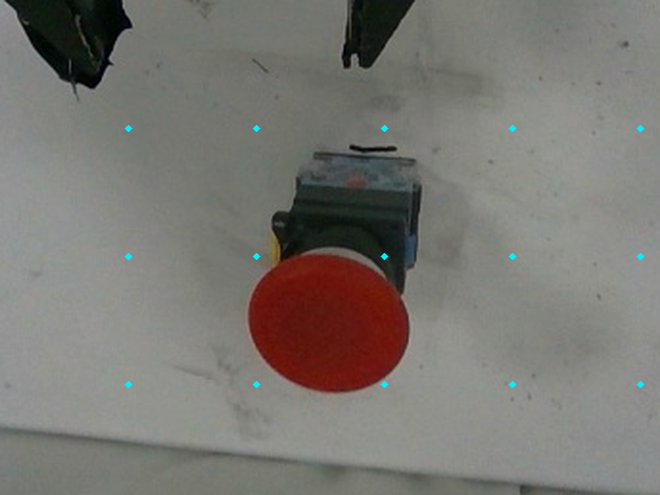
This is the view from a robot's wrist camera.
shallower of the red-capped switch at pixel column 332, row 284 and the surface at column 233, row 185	the red-capped switch at pixel column 332, row 284
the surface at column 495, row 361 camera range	0.267 m
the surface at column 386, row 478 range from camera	0.291 m
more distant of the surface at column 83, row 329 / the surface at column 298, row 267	the surface at column 83, row 329
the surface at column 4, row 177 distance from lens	0.265 m
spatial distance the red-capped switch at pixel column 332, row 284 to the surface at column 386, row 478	0.140 m
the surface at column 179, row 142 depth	0.247 m
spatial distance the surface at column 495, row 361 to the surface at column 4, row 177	0.183 m
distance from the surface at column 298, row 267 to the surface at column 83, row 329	0.147 m
